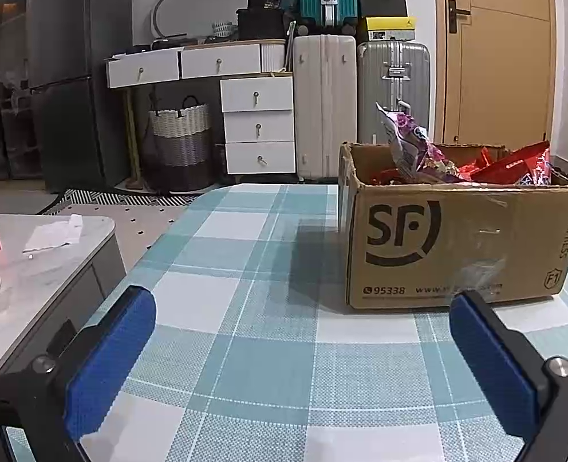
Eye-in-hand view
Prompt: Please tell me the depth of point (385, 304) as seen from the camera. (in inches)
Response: 12.0 in

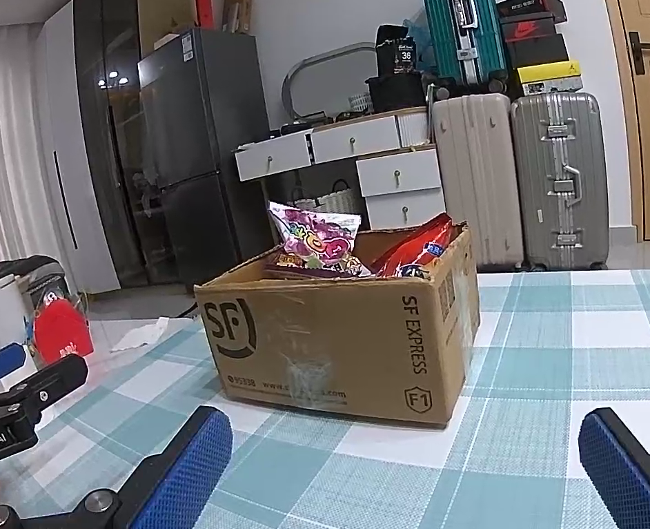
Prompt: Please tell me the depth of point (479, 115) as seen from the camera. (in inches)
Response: 65.1 in

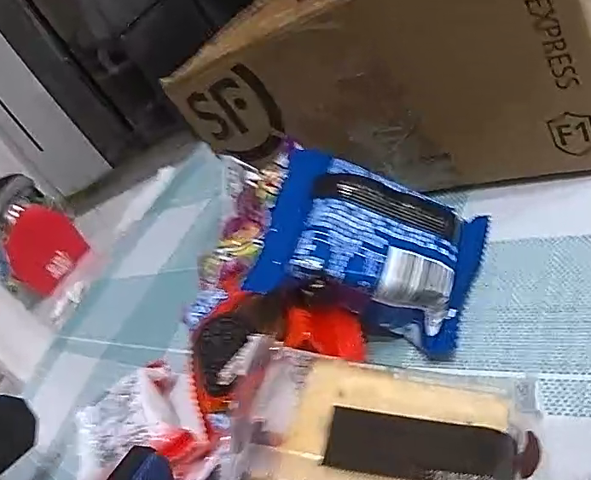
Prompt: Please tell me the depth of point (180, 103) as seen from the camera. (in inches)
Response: 11.4 in

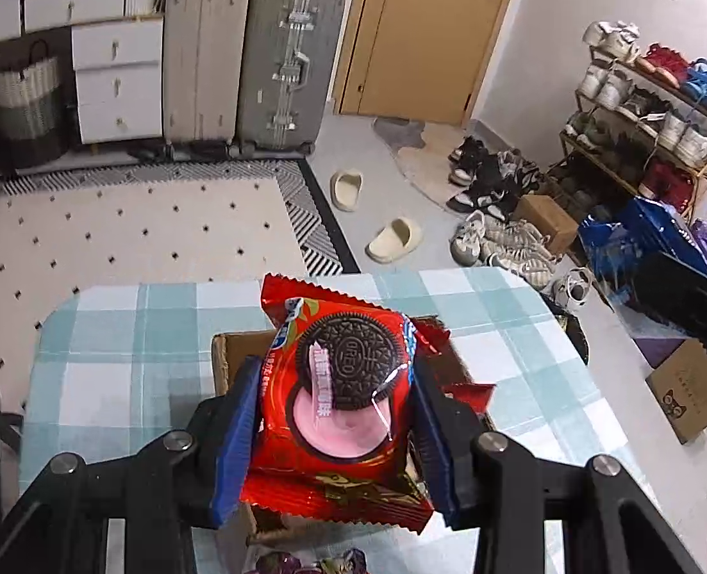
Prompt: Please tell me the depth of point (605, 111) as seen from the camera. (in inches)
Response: 67.0 in

